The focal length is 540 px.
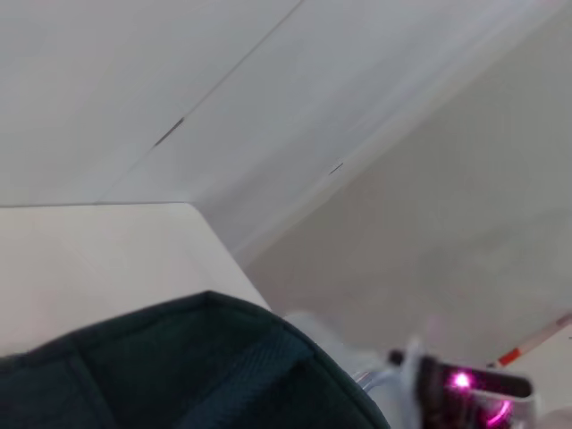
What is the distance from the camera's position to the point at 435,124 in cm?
163.9

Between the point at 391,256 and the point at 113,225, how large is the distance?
1.222 metres

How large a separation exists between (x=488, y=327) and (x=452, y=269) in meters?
0.206

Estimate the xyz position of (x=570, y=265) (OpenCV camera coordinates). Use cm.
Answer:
(84.0, 14.2, 159.3)

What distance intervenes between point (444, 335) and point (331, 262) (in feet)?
1.373

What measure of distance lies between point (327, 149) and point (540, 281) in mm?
903

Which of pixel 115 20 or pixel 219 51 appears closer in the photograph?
pixel 115 20

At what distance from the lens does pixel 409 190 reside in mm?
1684

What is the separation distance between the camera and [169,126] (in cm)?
58.2

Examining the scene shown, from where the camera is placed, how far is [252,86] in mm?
623

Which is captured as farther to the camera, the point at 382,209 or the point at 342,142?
the point at 382,209

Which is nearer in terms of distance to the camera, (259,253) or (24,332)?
(24,332)

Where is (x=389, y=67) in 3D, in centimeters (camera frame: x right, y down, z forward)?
(17.5, -24.1, 88.2)

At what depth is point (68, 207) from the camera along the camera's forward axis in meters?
0.592

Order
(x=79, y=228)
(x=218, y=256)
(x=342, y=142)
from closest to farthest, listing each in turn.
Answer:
(x=79, y=228) < (x=218, y=256) < (x=342, y=142)

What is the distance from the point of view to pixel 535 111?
156.3 centimetres

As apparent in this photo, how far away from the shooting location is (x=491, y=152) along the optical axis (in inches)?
63.34

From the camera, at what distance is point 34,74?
386mm

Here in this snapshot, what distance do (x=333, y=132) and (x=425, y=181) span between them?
73.6 centimetres

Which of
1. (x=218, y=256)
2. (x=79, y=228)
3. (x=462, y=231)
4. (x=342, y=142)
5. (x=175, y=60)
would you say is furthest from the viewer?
(x=462, y=231)

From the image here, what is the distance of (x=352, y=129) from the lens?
3.585ft

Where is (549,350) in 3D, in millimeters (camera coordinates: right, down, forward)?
(792, 395, 1623)

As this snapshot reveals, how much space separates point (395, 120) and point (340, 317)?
74.4 cm
